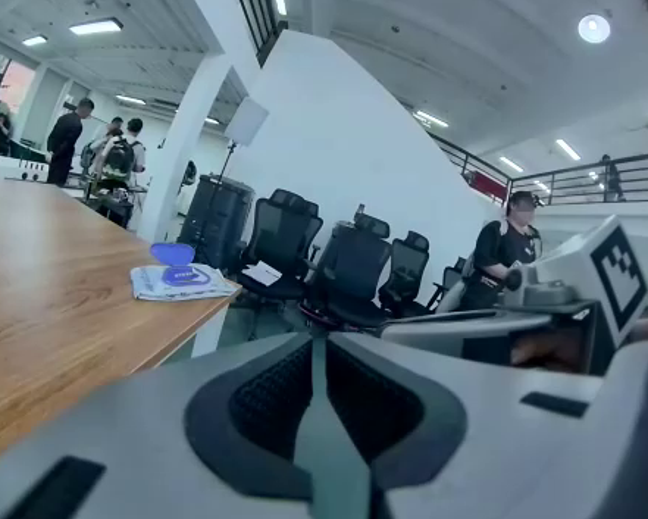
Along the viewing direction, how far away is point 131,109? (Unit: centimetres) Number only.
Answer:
375
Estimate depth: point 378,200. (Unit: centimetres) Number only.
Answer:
284
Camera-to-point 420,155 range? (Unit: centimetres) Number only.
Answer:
281
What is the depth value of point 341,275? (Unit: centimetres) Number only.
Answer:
203
